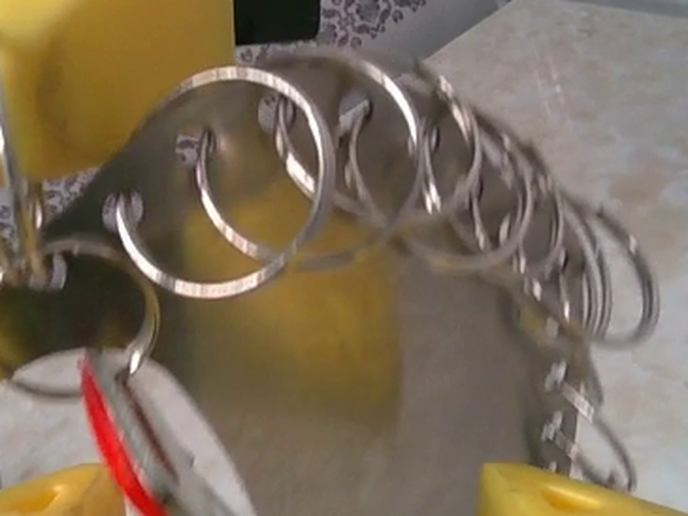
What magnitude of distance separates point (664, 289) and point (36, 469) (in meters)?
0.463

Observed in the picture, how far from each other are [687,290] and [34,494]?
44.0 centimetres

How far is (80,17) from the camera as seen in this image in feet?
0.212

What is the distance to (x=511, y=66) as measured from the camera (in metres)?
0.734

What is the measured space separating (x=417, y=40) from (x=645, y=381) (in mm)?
561

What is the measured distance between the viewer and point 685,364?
41.7 cm

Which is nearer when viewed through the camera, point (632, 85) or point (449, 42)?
point (632, 85)

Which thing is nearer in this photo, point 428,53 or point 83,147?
point 83,147

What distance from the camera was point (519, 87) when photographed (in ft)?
2.301

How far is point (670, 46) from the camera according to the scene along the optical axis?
652 millimetres

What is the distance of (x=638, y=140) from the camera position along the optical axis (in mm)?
575

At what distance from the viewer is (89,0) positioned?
2.55 inches

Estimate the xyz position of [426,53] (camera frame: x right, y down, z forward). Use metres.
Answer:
(0.098, -0.244, 0.882)

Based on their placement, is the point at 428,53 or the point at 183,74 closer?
the point at 183,74

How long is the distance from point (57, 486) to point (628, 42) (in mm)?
704

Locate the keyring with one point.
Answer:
(447, 194)

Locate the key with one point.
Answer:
(119, 443)

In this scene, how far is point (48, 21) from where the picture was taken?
6.2cm

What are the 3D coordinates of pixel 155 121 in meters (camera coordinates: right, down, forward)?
(-0.021, -0.015, 0.080)
